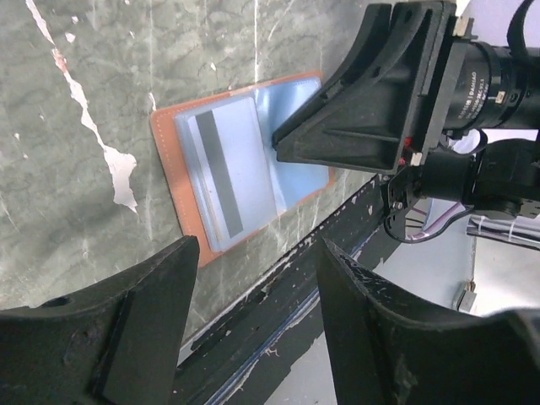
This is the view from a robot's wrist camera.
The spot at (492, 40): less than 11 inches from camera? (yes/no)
no
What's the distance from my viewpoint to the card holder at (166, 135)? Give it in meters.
Roughly 0.194 meters from the viewpoint.
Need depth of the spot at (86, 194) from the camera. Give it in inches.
Its depth is about 6.7 inches.
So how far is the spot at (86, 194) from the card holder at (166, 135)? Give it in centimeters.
roughly 5.5 centimeters
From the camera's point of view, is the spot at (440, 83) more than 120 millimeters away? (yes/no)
yes
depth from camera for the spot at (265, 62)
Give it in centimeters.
Its depth is about 24.0 centimeters.
